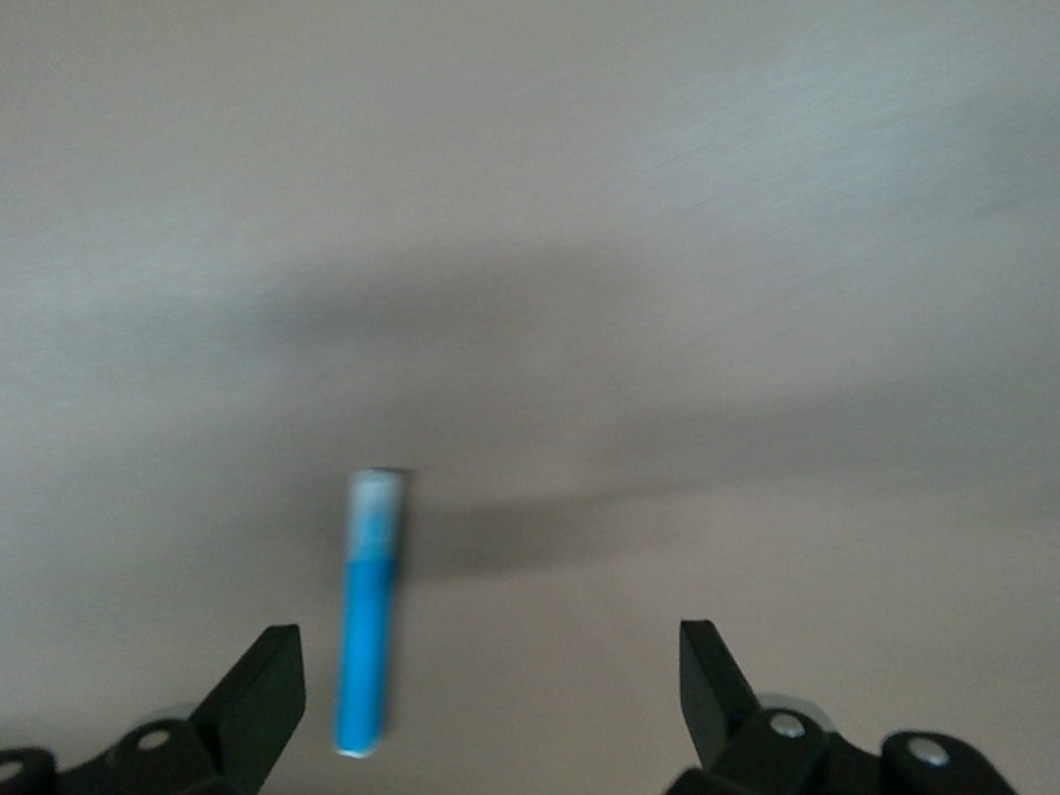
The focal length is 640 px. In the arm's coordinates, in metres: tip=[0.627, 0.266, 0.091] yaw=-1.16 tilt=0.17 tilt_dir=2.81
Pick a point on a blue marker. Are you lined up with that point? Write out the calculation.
Blue marker: pixel (376, 489)
Spot straight below the gripper: (530, 495)
Gap right in the image ~ -0.061 m
Gap up in the image ~ 0.003 m
Image right, in the arm's axes = (cos(yaw), sin(yaw)) = (cos(-1.16), sin(-1.16)) = (0.399, -0.917)
Image up, in the arm's axes = (-sin(yaw), cos(yaw)) = (0.917, 0.399)
Move = gap right * image right + gap up * image up = -0.061 * (0.399, -0.917) + 0.003 * (0.917, 0.399) = (-0.022, 0.057) m
Target = tip + move = (0.627, 0.266) + (-0.022, 0.057) = (0.605, 0.323) m
Distance to move = sqrt((-0.022)**2 + 0.057**2) = 0.061 m
Lined up (within 0.02 m)? 0.061 >= 0.02, so no
